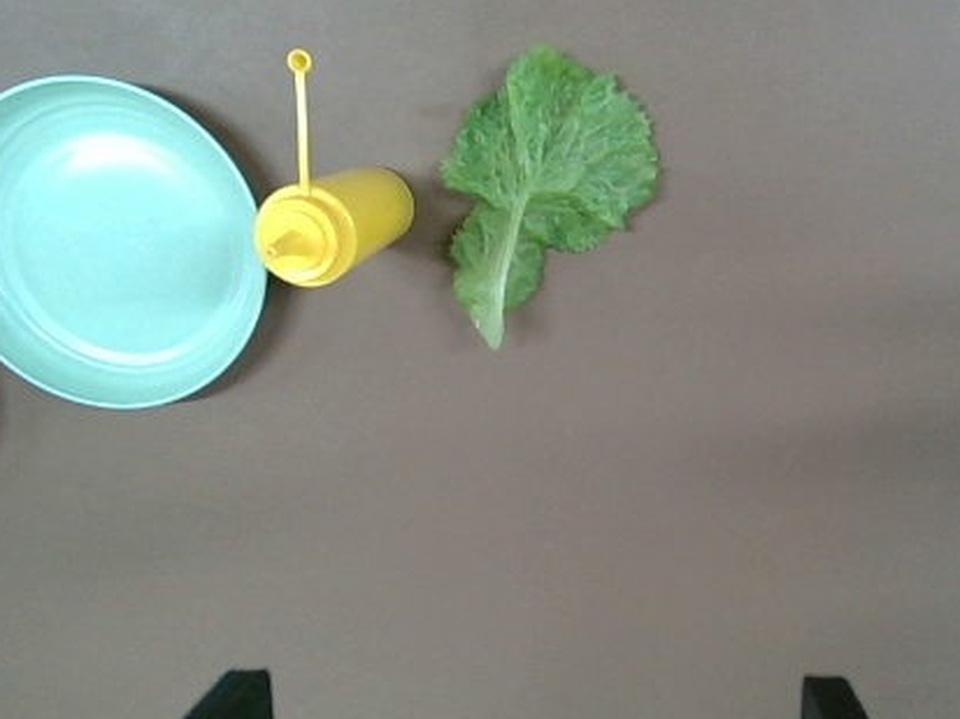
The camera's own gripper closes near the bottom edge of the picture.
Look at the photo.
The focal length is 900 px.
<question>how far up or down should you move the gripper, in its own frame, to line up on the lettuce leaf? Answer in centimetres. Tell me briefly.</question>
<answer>Estimate: 14.2cm up.</answer>
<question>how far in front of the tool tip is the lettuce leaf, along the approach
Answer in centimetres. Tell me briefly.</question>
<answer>38.1cm.</answer>
